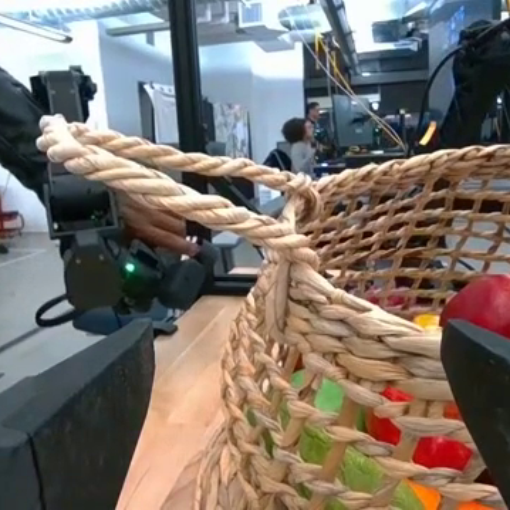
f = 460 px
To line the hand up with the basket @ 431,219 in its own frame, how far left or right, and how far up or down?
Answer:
right 13.2 cm, down 5.1 cm
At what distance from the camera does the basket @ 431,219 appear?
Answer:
38.9 cm
